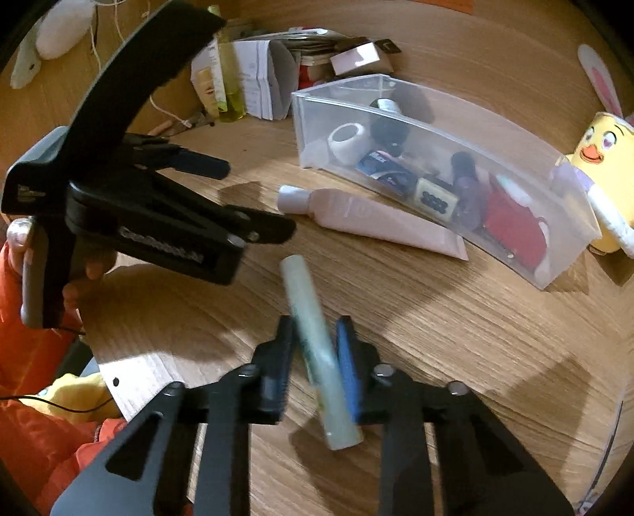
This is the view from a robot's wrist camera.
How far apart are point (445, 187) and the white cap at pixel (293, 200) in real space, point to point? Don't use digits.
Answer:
Eleven centimetres
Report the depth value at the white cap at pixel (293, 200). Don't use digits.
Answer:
Seventeen centimetres
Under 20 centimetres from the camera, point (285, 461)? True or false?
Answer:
True
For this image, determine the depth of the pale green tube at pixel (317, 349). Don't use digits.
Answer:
Ten centimetres
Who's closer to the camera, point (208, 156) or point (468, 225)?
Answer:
Point (468, 225)
